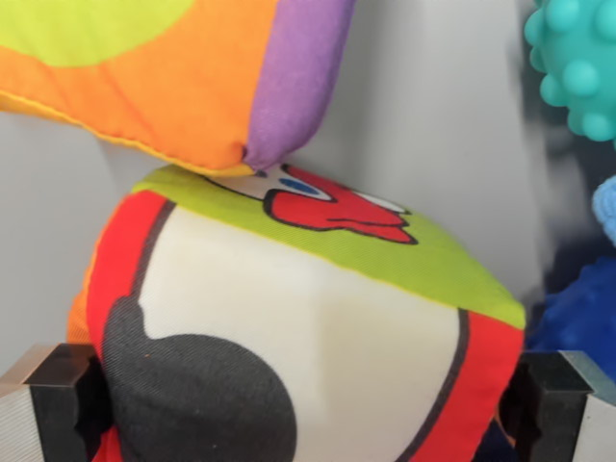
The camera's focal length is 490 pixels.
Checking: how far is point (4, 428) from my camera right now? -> 9.1 cm.
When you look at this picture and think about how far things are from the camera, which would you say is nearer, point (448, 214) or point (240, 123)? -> Point (240, 123).
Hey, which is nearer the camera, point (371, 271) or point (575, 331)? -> Point (371, 271).
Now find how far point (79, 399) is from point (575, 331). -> 11.6 cm.
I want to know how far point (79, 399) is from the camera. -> 9.2 cm.
